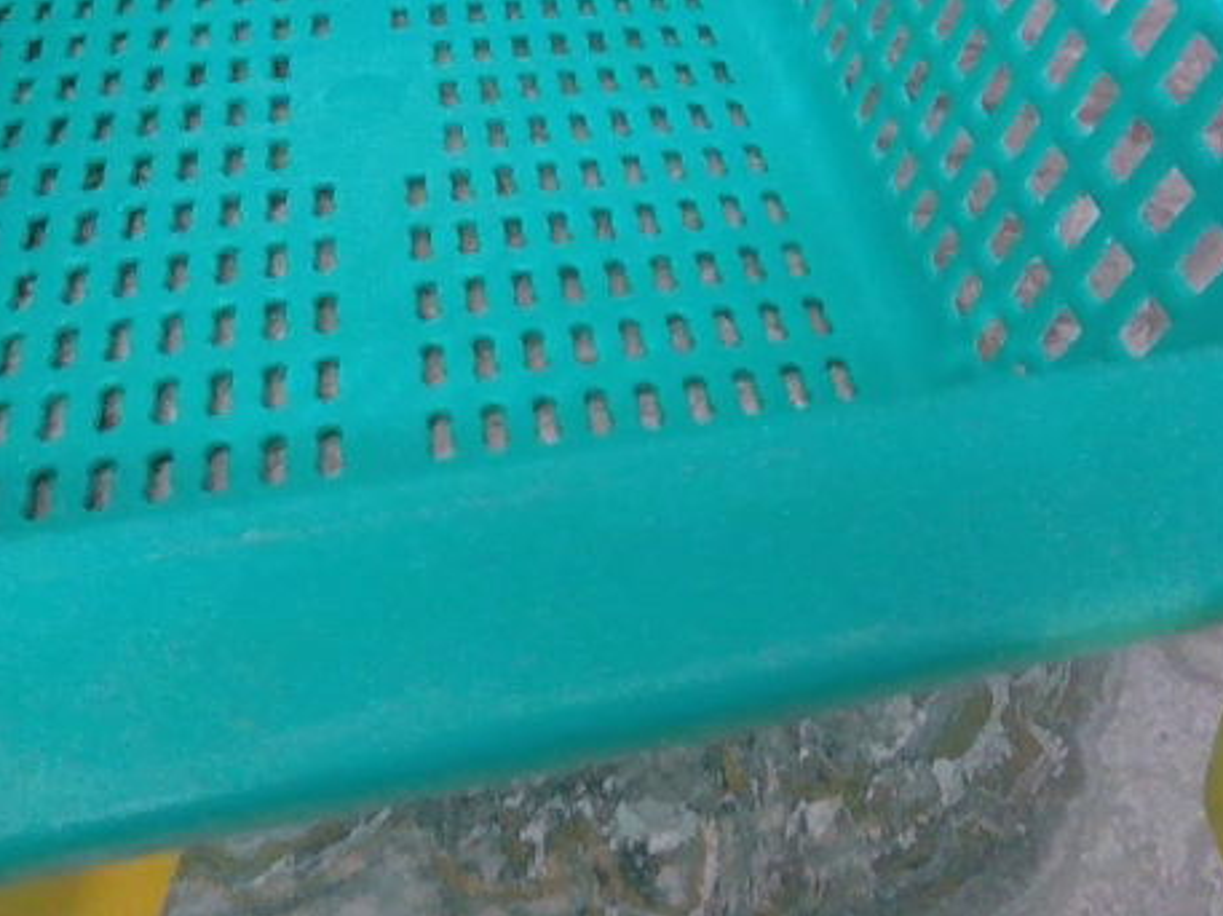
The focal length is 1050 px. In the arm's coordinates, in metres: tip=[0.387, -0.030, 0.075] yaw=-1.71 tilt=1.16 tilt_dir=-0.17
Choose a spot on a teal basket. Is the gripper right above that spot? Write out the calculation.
Teal basket: at (517, 242)
Spot straight below the gripper: (697, 758)
Offset right in the image ≈ -0.031 m
Offset up in the image ≈ 0.121 m
Image right, in the arm's axes = (cos(yaw), sin(yaw)) = (cos(-1.71), sin(-1.71)) = (-0.139, -0.990)
Image up, in the arm's axes = (-sin(yaw), cos(yaw)) = (0.990, -0.139)
Move = offset right * image right + offset up * image up = -0.031 * (-0.139, -0.990) + 0.121 * (0.990, -0.139) = (0.124, 0.014) m
New position = tip + move = (0.387, -0.030) + (0.124, 0.014) = (0.511, -0.016) m
Length of the move = sqrt(0.124^2 + 0.014^2) = 0.125 m
Lined up (within 0.02 m)? 0.125 >= 0.02, so no
